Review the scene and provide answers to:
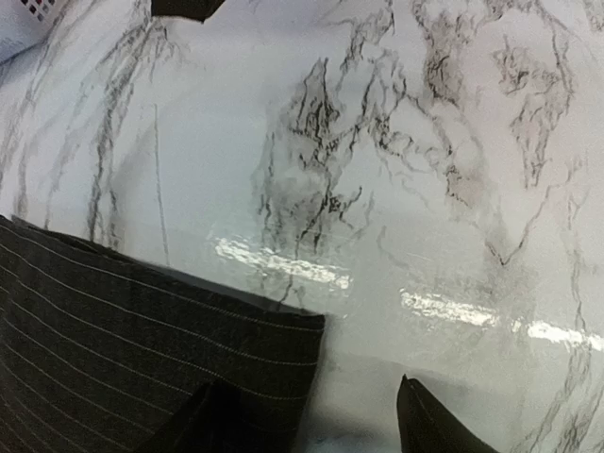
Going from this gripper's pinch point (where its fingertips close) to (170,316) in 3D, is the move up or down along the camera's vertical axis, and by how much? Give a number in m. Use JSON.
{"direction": "up", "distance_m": 0.024}

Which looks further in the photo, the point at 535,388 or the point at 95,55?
the point at 95,55

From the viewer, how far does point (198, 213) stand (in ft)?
0.42

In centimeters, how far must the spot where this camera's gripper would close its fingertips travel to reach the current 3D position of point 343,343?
2.4

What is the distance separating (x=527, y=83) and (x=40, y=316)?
24.8 centimetres

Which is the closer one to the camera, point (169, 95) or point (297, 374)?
point (297, 374)

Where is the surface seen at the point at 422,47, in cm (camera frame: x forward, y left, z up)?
(11.8, -5.0, 8.1)

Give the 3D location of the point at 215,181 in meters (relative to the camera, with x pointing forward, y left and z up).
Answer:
(0.127, 0.038, 0.021)

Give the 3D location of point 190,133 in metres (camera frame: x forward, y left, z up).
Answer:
(0.134, 0.054, 0.045)

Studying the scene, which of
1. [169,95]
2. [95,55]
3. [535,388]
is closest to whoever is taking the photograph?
[535,388]

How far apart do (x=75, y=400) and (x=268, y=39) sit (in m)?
0.19

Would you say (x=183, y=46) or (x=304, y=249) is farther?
(x=183, y=46)

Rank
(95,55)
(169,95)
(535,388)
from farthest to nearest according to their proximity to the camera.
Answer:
(95,55) > (169,95) > (535,388)

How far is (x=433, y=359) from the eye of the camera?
0.10 meters

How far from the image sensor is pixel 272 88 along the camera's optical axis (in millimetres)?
129

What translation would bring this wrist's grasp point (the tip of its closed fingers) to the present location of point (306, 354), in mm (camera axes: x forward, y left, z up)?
(3, 2, 15)

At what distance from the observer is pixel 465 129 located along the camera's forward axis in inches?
4.31

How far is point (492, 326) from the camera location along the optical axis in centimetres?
9.8

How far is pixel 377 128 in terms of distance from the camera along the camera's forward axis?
0.383ft

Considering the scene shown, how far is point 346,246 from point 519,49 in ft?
0.41

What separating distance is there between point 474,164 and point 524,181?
22mm

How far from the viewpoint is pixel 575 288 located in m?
0.09

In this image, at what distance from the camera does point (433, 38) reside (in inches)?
4.62

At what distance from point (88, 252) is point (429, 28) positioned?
0.589 ft

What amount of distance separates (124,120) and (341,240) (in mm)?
132

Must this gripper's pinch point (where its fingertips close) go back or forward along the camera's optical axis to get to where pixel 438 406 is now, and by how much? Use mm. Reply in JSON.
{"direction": "back", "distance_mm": 22}

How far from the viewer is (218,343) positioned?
0.10m
